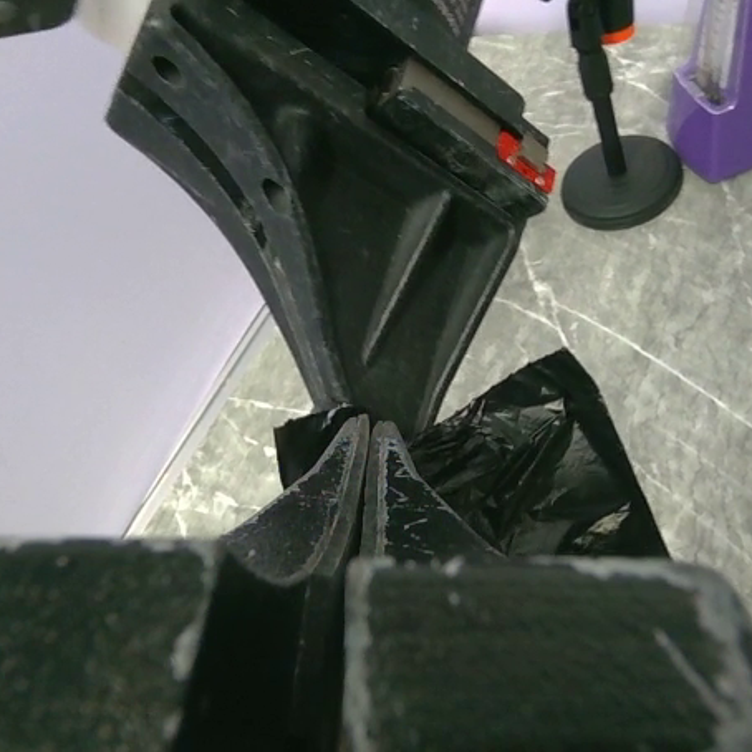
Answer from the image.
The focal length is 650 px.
Say how far the tool tip is from the trash bag at column 529, row 462. Give it in millimetres.

44 mm

